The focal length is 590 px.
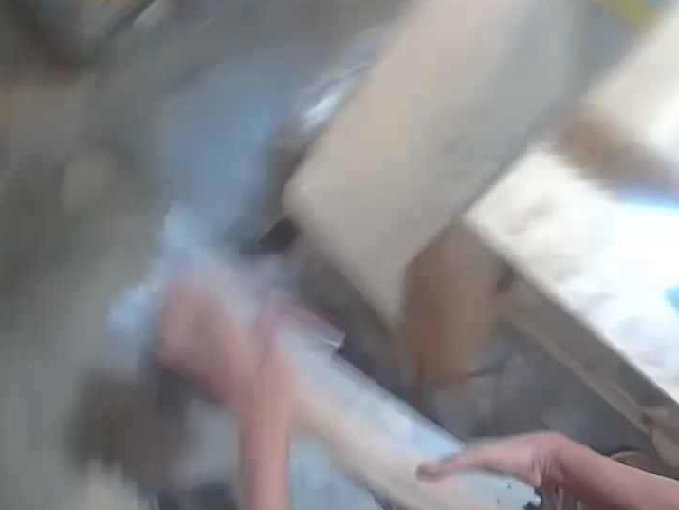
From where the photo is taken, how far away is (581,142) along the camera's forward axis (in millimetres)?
662

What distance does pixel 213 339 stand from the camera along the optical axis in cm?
54.2

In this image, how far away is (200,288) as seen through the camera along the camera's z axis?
583mm

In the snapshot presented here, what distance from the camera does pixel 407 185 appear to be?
0.696 meters

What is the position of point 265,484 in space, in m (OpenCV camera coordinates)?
(-0.074, 0.203, 0.492)

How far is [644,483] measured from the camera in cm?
45.0

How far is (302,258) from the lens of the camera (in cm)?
74.1

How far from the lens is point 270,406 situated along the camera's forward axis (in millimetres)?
504

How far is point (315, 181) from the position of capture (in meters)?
0.633

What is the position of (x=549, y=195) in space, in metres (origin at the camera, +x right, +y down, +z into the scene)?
(0.254, -0.071, 0.672)

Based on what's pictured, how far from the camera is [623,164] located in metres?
0.642
